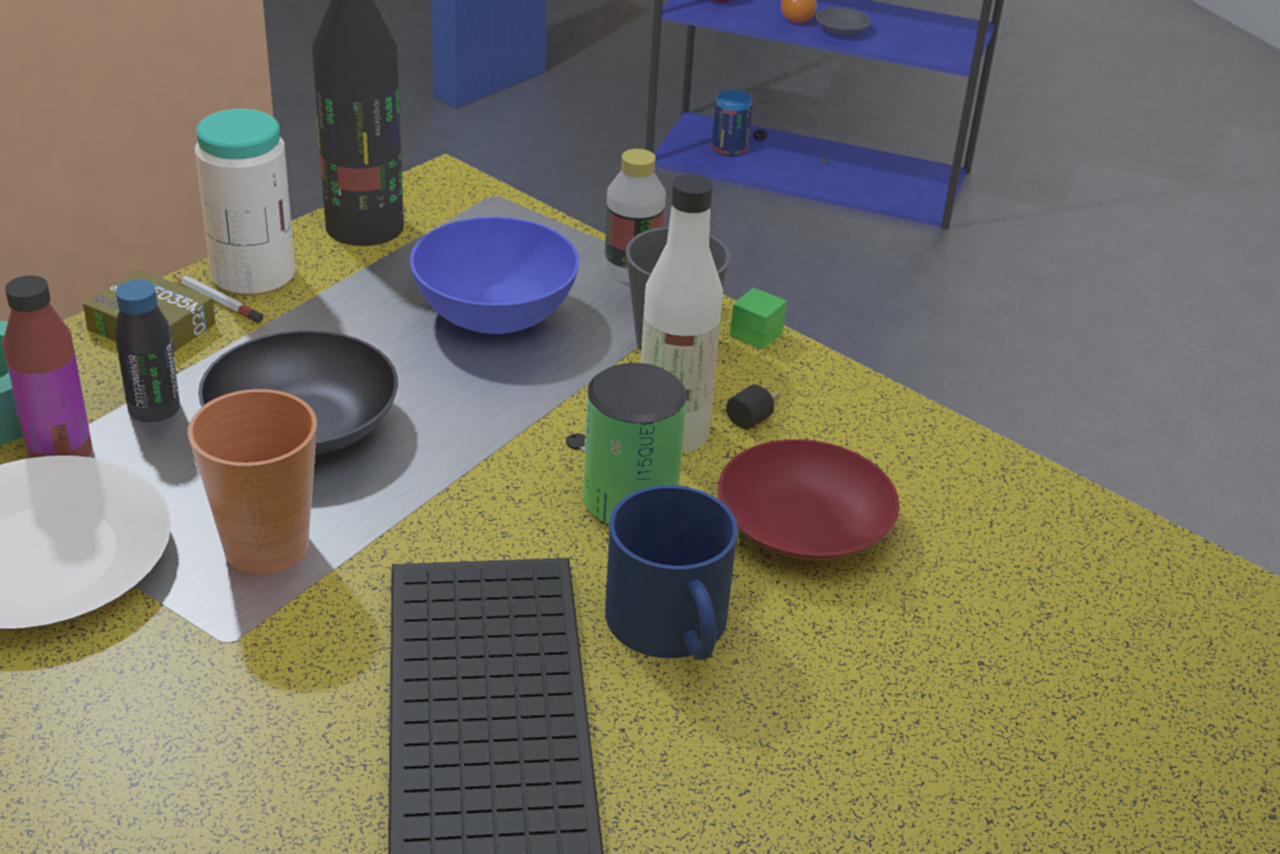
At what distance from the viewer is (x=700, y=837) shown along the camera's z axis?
3.352 feet

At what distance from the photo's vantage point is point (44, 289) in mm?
1198

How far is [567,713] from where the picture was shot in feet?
3.530

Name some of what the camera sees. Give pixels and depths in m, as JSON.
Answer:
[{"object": "plug", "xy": [751, 406], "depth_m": 1.344}, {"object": "bowl", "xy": [808, 498], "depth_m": 1.287}]

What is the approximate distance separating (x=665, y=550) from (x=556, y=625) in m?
0.107

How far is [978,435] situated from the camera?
4.501 ft

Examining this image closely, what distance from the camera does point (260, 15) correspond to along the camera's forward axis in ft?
6.070

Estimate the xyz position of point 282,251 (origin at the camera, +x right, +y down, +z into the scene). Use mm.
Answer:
(-322, -158, 1471)

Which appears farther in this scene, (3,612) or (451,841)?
(3,612)

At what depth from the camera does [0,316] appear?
1.763 metres

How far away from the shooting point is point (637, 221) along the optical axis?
1.493 metres

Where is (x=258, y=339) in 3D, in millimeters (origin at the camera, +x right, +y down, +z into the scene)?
(-318, -73, 1361)

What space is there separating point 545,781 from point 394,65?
0.729 meters

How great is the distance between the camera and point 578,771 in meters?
1.037

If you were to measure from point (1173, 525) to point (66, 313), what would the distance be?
1.207 m

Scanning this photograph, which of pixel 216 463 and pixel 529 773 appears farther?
pixel 216 463

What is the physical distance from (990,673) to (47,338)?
728 millimetres

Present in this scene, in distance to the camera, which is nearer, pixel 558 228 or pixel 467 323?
pixel 467 323
